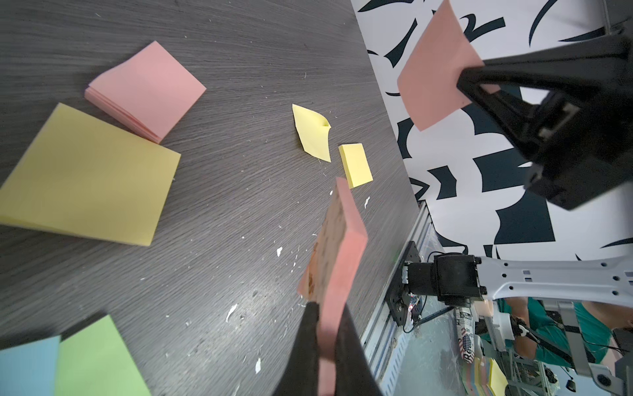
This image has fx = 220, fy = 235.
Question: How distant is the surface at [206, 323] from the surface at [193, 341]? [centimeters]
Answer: 1.4 cm

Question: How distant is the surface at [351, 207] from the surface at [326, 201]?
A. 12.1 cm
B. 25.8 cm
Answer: B

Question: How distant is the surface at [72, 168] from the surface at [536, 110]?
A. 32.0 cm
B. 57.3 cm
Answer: A

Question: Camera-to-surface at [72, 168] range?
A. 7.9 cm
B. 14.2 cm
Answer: B

